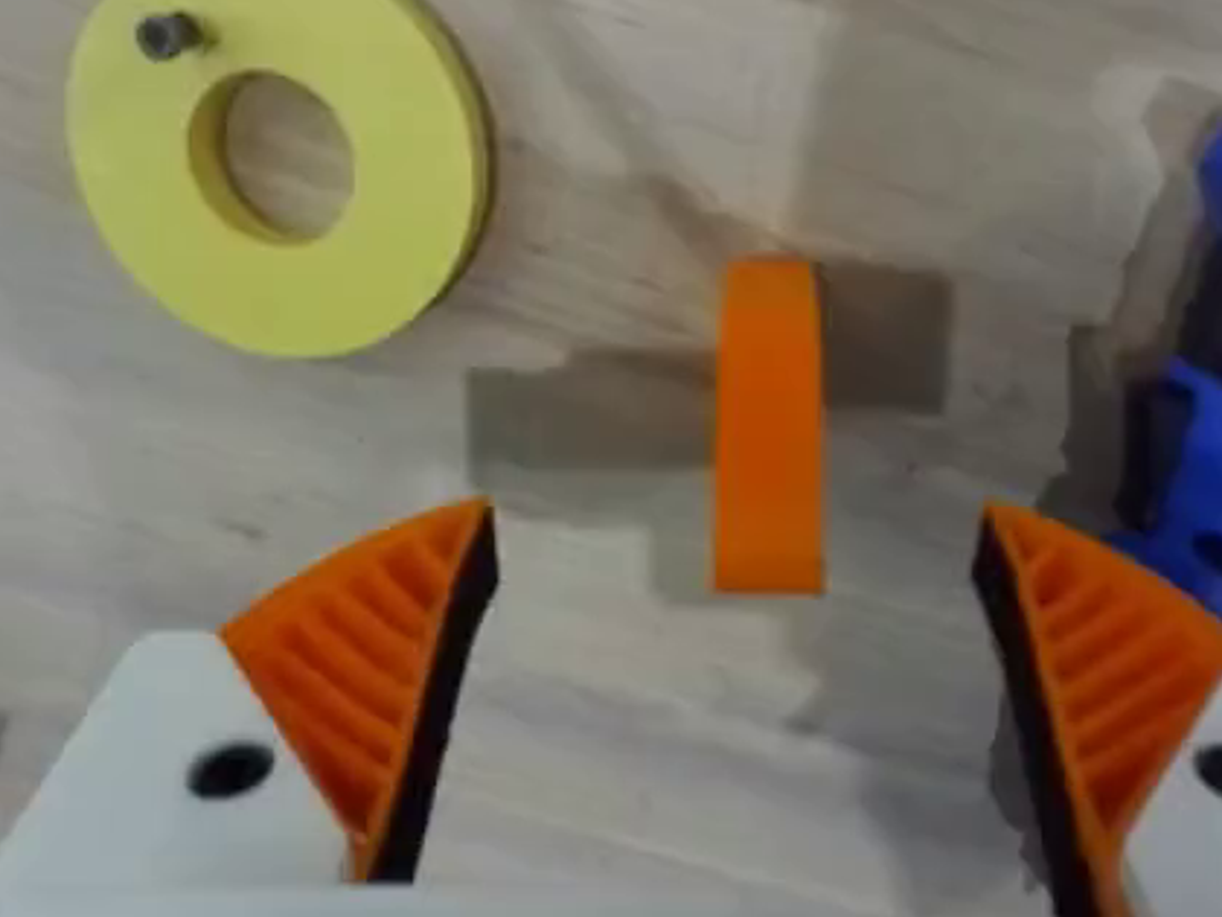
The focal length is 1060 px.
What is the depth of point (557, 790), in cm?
32.0
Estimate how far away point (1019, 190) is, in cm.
24.7
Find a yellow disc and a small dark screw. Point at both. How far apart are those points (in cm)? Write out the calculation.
Yellow disc: at (295, 295), depth: about 24.6 cm
Small dark screw: at (164, 30), depth: about 21.3 cm
Difference across the image: about 4.9 cm
Depth difference = 24.6 - 21.3 = 3.3 cm
Distance = sqrt(difference across the image^2 + depth difference^2) = sqrt(4.9^2 + 3.3^2) = 5.9 cm
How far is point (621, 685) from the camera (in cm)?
30.4
